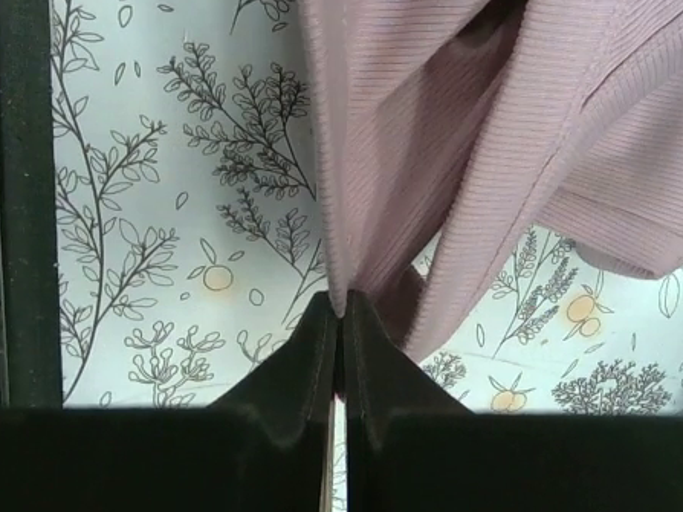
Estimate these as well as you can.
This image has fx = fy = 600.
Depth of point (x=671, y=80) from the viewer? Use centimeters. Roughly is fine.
16 cm
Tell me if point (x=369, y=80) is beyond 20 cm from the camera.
no
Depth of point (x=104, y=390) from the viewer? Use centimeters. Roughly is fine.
20 cm
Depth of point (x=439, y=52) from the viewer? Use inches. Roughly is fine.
6 in
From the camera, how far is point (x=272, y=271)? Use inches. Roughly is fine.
7 in
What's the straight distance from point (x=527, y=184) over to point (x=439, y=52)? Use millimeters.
39 mm
